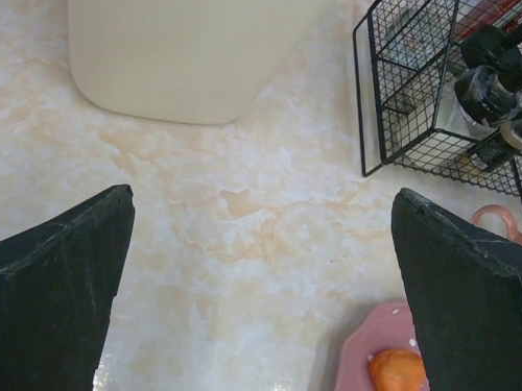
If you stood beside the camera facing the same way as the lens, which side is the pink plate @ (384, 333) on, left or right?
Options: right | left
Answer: right
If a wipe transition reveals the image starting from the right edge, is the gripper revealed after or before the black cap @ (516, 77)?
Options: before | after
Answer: after
